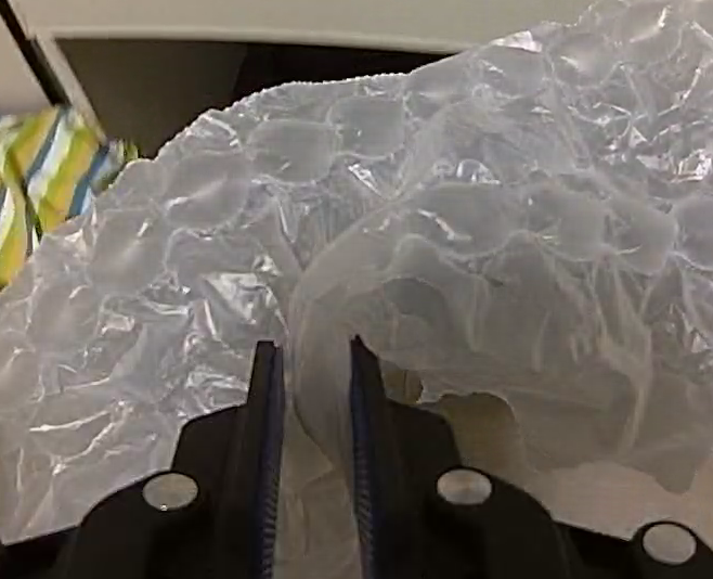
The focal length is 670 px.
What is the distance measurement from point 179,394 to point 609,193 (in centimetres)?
10.5

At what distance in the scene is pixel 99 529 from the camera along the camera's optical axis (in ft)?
0.231

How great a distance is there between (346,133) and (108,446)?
8.9cm

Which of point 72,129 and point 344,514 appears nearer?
point 344,514

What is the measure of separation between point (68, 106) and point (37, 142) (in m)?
0.046

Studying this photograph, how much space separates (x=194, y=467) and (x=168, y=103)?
67.2 centimetres

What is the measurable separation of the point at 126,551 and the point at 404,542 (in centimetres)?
3.2

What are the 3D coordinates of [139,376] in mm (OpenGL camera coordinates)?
(-47, -20, -140)

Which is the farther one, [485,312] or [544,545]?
[485,312]

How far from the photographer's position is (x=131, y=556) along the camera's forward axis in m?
0.067

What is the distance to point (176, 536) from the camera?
73mm

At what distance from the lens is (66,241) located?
147mm

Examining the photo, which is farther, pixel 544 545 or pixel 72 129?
pixel 72 129

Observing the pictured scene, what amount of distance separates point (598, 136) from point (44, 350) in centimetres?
14.2

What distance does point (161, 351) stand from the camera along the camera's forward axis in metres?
0.141

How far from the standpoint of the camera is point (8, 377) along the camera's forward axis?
142 mm

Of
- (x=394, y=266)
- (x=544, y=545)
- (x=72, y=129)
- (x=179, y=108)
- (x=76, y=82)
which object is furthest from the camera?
(x=179, y=108)

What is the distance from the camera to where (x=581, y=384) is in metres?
0.129

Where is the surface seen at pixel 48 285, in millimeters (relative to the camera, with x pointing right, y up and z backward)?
(-73, -1, -146)

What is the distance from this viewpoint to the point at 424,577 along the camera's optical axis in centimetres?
7.0

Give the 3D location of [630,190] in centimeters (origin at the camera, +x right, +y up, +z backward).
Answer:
(6.4, 2.1, -14.3)

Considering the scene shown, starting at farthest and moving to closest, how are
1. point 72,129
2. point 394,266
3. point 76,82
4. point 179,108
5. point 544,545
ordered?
1. point 179,108
2. point 72,129
3. point 76,82
4. point 394,266
5. point 544,545

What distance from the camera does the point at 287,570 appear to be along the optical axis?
123 millimetres
